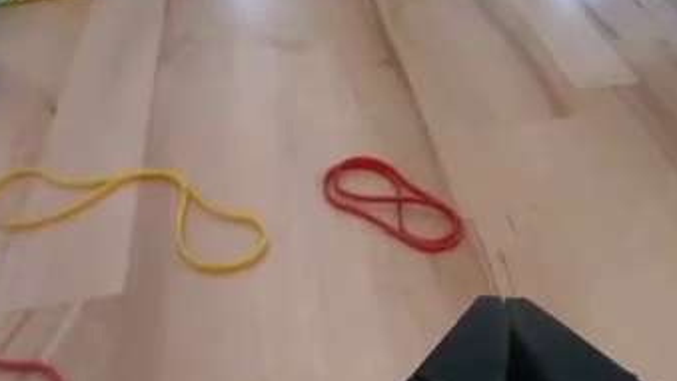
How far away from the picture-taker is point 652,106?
0.338 m

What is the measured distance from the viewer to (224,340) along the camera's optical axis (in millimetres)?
243

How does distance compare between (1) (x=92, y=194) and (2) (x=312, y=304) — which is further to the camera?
(1) (x=92, y=194)

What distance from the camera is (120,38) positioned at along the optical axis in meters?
0.421

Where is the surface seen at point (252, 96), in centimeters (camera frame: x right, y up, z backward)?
(-4.4, 5.1, -36.6)

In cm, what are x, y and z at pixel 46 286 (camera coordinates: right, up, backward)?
(-11.0, -3.7, -27.0)

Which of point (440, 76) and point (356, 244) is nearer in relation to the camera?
point (356, 244)

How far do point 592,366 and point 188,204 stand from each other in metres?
0.248

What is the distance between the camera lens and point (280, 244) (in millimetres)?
278

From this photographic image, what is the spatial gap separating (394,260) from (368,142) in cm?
8.2

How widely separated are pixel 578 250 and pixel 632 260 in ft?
0.075

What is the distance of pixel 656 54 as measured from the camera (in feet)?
1.251

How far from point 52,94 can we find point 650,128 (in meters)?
0.320

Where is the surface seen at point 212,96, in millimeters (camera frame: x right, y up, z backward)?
(-66, 50, -368)

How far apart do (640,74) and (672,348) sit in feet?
0.657

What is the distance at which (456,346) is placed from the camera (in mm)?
81

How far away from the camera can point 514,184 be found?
296 mm

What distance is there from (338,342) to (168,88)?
198 mm

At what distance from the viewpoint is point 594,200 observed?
284 mm

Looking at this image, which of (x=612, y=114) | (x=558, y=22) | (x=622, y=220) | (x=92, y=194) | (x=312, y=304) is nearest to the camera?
(x=312, y=304)

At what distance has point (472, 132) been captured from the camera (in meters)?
0.329

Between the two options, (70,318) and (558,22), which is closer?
(70,318)

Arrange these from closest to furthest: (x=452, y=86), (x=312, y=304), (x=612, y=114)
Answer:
(x=312, y=304) → (x=612, y=114) → (x=452, y=86)
